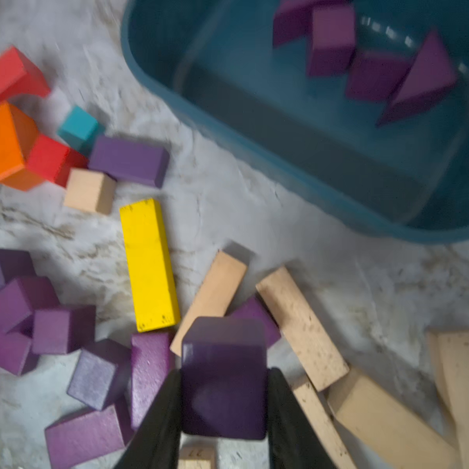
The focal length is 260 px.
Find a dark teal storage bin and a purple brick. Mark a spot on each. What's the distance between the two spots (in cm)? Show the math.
Dark teal storage bin: pixel (432, 178), depth ≈ 18.8 cm
Purple brick: pixel (223, 368), depth ≈ 8.9 cm
Gap across the image ≈ 16.9 cm
Depth gap = 18.8 - 8.9 = 9.9 cm
Straight-line distance = sqrt(gap across the image^2 + depth gap^2) = sqrt(16.9^2 + 9.9^2) = 19.6 cm
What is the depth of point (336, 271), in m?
0.191
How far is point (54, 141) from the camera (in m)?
0.205
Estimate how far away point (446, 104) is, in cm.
19.3
